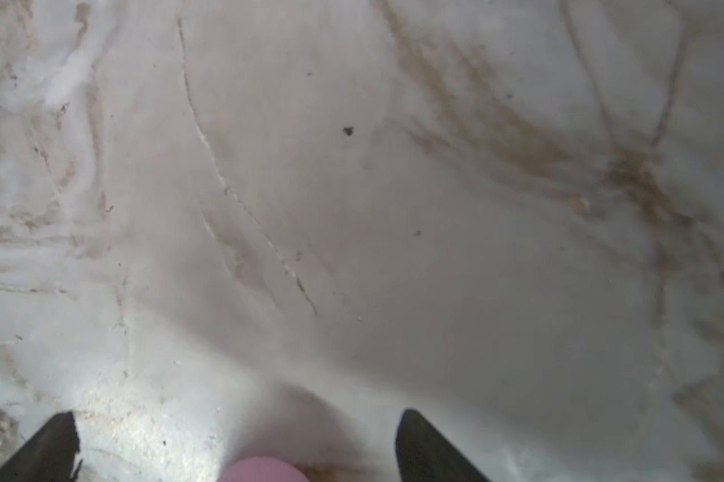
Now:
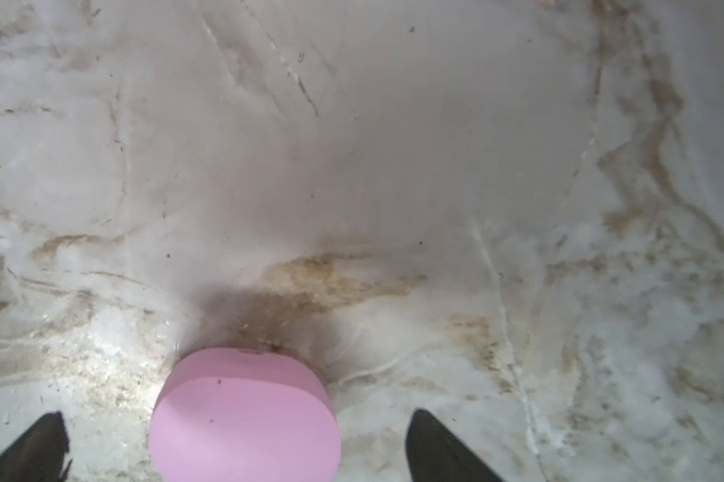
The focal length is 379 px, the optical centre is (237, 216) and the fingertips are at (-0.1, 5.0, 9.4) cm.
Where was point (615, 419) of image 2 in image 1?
out of view
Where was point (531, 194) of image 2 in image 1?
[581, 426]
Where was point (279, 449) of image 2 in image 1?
out of view
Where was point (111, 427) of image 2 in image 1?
out of view
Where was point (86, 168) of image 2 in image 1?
[93, 347]
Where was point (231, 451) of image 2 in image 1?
out of view
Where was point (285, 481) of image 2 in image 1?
out of view
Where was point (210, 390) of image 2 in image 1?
out of view
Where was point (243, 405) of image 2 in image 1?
out of view
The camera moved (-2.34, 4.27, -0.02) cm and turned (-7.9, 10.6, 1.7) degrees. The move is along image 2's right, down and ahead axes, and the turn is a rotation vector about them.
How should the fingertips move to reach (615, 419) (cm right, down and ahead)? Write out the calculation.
Same point in image 1: out of view, so can't triangulate
Estimated depth: about 13.8 cm
Right of the camera: about 13.8 cm
Down from the camera: about 6.9 cm
Offset = (right, down, depth) - fingertips = (13.8, 6.9, 13.8) - (-0.1, 5.0, 9.4) = (13.9, 1.9, 4.4) cm
Would closing now pinch that exact spot? no
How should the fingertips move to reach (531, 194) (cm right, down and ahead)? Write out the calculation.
Same point in image 1: (581, 426)
Lens distortion: small
Corrected for the turn = (581, 426) rotated by (7.9, -10.6, -1.7) degrees = (460, 333)
Parallax in y = 333 - 194 = 139 px
Pixels from centre = 333 - 216 = 117 px
Depth = (focal length * move down - pixels from centre * move ahead) / parallax = (379 * 4.27 - 117 * (-0.02)) / 139 = (1618.33 - (-2.34)) / 139 = 1620.67 / 139 = 11.7 cm
Right of the camera = (x - centre x) * depth / focal length = (531 - 237) * 11.7 / 379 = 9.1 cm
Down from the camera = (y - centre y) * depth / focal length = (194 - 216) * 11.7 / 379 = -0.7 cm
Offset = (right, down, depth) - fingertips = (9.1, -0.7, 11.7) - (-0.1, 5.0, 9.4) = (9.2, -5.7, 2.3) cm
Would closing now pinch that exact spot? no
